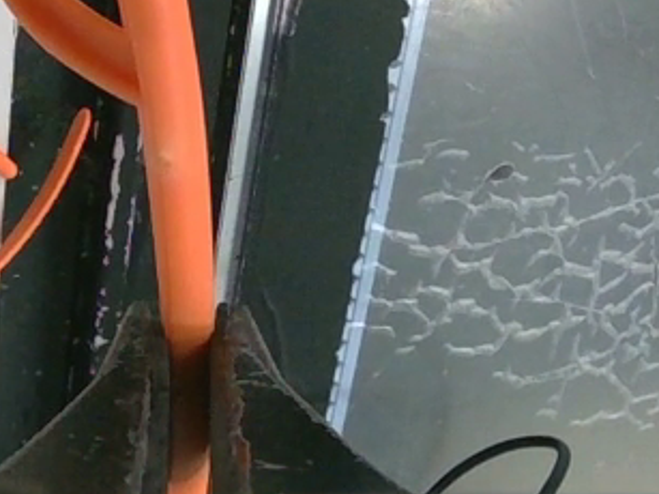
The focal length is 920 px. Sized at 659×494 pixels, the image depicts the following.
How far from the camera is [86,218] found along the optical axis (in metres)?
0.361

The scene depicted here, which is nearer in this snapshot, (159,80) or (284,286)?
(159,80)

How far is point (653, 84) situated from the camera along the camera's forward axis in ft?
1.547

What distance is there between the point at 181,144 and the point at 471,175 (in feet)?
1.114

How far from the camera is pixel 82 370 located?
0.381 metres

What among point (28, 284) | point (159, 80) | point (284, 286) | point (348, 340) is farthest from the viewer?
point (348, 340)

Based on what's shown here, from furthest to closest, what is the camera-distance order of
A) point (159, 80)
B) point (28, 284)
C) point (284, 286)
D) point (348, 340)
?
point (348, 340) → point (284, 286) → point (28, 284) → point (159, 80)

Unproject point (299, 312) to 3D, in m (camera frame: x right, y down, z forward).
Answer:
(-0.015, 0.029, 0.419)

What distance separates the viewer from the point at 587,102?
454mm

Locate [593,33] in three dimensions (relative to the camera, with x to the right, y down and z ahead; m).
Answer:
(0.119, -0.099, 0.440)

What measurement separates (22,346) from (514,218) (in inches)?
9.41

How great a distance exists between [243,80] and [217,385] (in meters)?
0.273

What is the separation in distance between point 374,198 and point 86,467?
1.115 feet

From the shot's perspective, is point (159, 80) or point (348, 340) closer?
point (159, 80)

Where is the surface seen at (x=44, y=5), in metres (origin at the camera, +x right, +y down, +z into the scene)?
(-0.034, -0.029, 0.106)

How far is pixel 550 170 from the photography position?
18.09 inches

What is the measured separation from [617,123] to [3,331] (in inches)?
12.04

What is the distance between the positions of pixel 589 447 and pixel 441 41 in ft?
0.888

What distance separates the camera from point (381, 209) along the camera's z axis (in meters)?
0.420

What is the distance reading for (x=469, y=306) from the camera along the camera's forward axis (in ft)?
1.532

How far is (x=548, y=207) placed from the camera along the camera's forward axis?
46.7 cm

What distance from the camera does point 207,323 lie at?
123 millimetres
